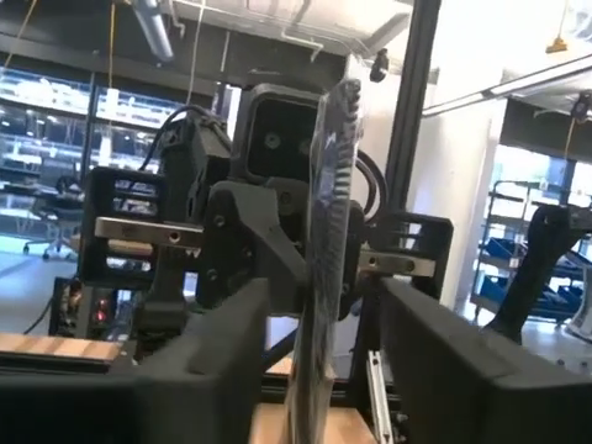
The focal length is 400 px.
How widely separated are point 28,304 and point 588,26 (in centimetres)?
467.4

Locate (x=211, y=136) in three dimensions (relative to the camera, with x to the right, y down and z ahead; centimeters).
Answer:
(-9.8, -10.0, 46.5)

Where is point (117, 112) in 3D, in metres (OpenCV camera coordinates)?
(-1.765, -1.079, 3.936)

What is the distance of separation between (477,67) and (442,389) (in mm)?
4547

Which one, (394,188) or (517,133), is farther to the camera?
(517,133)

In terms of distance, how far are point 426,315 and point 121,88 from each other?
4.470 meters

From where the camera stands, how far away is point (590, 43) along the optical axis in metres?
3.020

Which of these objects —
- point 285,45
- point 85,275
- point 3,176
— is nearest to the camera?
point 85,275

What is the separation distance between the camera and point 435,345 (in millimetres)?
73

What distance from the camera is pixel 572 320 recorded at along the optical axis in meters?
3.660

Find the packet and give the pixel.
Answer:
(321, 222)

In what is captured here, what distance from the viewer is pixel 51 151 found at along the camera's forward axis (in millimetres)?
3857

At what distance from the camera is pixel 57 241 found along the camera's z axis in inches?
152.66

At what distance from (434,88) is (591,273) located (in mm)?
2297

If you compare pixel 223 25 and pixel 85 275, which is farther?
pixel 223 25

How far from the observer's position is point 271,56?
445.0 cm

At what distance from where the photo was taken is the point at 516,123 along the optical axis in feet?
15.936

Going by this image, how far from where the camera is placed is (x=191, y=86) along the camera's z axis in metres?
4.036
